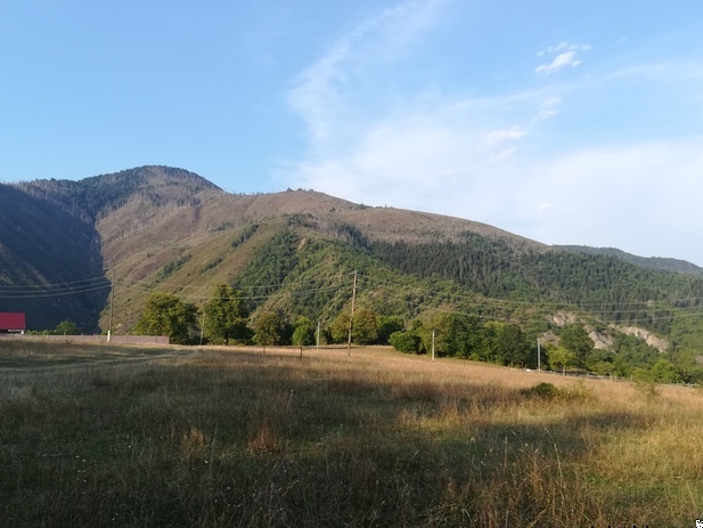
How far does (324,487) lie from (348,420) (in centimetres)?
473

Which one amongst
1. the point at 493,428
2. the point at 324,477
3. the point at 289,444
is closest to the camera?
the point at 324,477

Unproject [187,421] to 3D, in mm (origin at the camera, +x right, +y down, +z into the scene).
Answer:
(-2817, 2714, 8770)

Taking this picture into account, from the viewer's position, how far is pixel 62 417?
8.99m

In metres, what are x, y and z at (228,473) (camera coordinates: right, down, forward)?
(-1.37, 2.34, 5.67)

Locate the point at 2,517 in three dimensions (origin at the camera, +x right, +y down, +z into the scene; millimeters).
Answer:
(-3096, 2254, 4524)

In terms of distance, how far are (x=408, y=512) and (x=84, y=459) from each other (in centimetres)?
441

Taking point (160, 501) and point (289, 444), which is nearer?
point (160, 501)

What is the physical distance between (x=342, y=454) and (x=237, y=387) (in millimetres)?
9264

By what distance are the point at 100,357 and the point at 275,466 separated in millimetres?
29471

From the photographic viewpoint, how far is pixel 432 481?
5.70 m

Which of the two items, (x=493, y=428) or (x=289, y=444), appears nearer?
(x=289, y=444)

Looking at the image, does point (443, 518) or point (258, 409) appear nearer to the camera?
point (443, 518)

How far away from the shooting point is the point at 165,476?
560 centimetres

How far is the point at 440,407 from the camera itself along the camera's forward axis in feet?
39.1

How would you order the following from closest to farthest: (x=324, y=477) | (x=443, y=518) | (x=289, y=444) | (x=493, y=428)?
(x=443, y=518)
(x=324, y=477)
(x=289, y=444)
(x=493, y=428)

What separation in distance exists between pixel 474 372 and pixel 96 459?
27.1 metres

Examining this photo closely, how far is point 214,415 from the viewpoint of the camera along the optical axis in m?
9.55

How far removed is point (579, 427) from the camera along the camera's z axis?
32.5ft

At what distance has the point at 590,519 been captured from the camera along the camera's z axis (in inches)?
182

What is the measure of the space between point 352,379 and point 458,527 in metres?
13.6

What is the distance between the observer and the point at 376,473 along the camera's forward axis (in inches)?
222

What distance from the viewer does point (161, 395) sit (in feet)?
40.2
